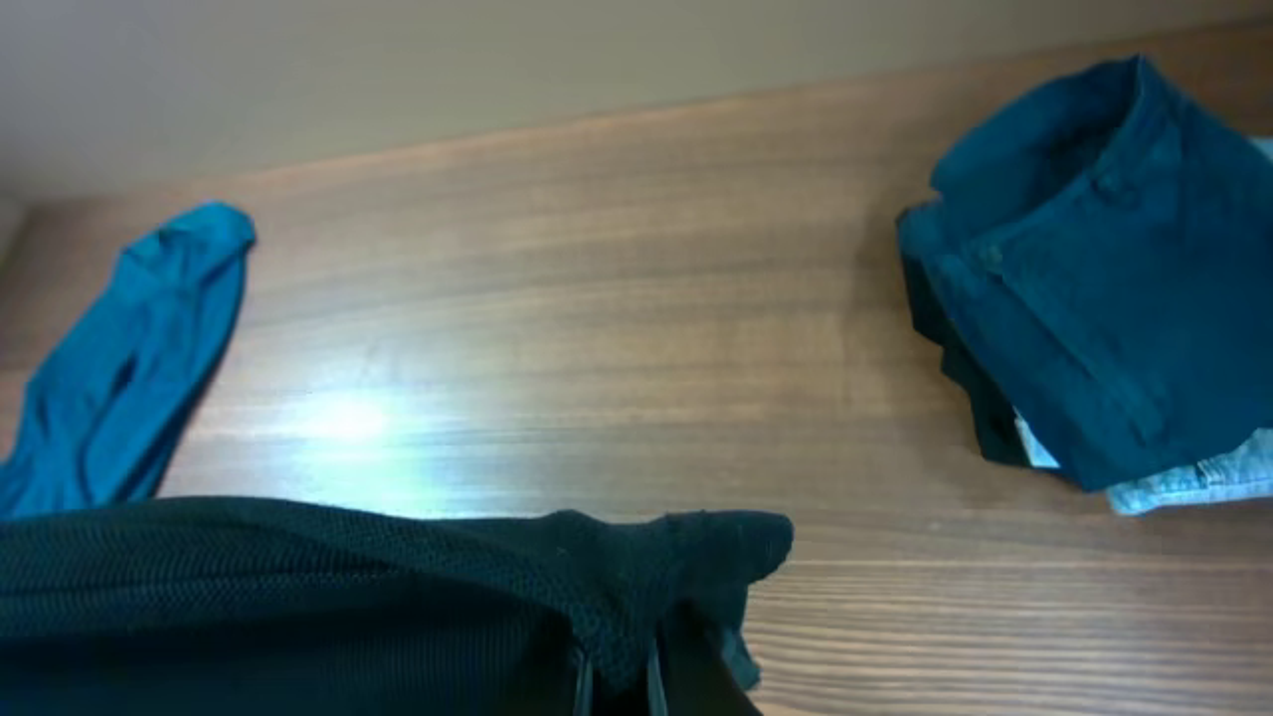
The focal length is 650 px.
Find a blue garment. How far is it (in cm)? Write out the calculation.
Position in the image: (1089, 241)
Endpoints: (1017, 103), (1242, 438)
Span in pixels = √((1242 − 1017)² + (438 − 103)²) = 404 px
Actual span ≈ 29.3 cm
Depth = focal length × actual span / span in pixels = 650 × 29.3 / 404 = 47.1 cm
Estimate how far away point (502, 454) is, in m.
0.597
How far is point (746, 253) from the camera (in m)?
0.633
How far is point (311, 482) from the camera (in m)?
0.628
